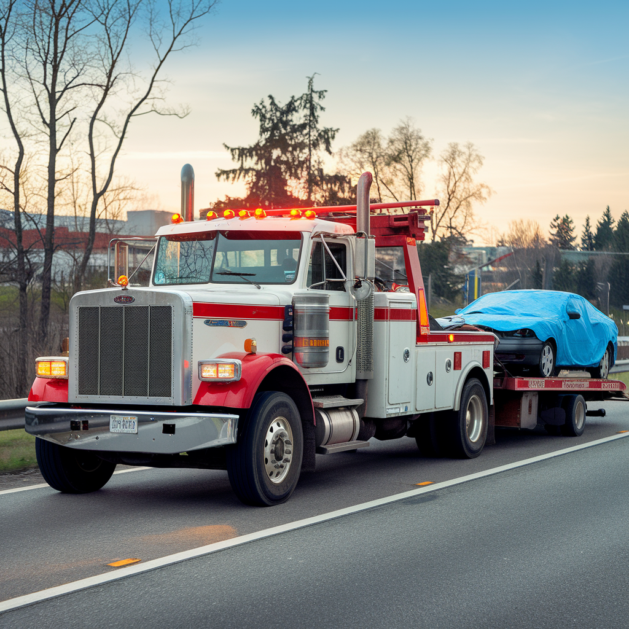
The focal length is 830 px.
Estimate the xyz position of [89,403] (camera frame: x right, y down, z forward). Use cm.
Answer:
(-199, 78, 736)

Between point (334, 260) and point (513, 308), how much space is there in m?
5.47

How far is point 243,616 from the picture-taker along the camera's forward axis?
4461 mm

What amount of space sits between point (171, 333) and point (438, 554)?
2.81m

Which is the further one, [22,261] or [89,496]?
[22,261]

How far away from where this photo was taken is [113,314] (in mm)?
7266

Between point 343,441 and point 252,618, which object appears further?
point 343,441

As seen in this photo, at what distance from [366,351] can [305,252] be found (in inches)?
51.1

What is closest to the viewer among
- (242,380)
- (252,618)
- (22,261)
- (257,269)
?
(252,618)

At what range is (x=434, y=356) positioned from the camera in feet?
32.4

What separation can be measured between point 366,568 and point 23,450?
20.2 ft

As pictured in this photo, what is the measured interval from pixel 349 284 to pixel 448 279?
52.5m

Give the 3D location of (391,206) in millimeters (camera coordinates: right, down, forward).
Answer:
(926, -1302, 10000)

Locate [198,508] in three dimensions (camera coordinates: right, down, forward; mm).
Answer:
(-1010, 1687, 7227)

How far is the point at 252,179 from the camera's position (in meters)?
40.6

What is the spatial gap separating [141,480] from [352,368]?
2508 millimetres

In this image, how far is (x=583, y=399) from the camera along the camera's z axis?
1315 centimetres

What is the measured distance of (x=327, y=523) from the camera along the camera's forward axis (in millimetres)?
6719

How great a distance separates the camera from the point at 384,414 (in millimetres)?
8891

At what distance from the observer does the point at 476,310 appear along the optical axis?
43.3 feet

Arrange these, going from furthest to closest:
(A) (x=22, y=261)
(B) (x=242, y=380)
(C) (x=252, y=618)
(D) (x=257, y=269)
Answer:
(A) (x=22, y=261), (D) (x=257, y=269), (B) (x=242, y=380), (C) (x=252, y=618)

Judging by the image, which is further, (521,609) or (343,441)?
(343,441)

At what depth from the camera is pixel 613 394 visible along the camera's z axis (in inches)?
560
